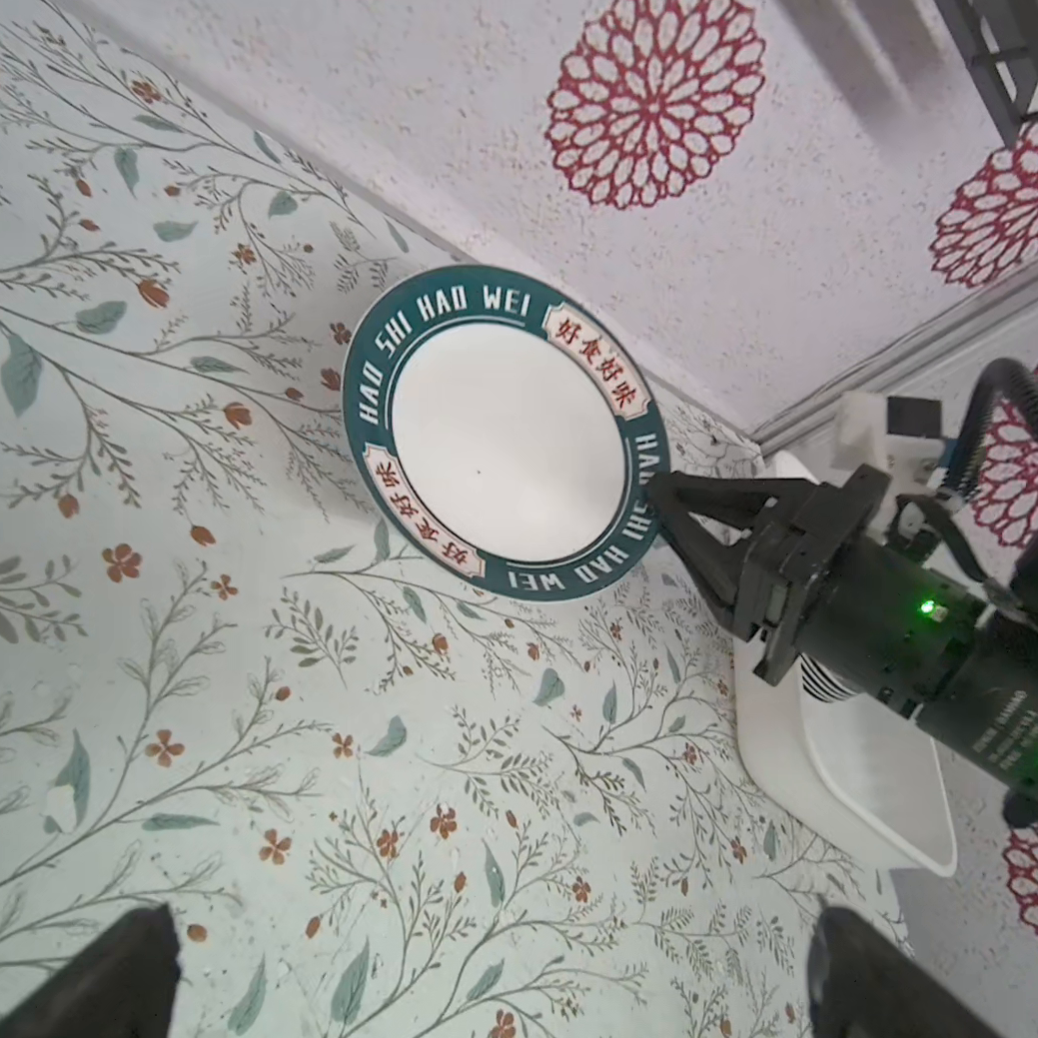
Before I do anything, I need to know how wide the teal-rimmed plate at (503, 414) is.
~17.4 cm.

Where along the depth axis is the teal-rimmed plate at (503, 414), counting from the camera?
~34.7 cm.

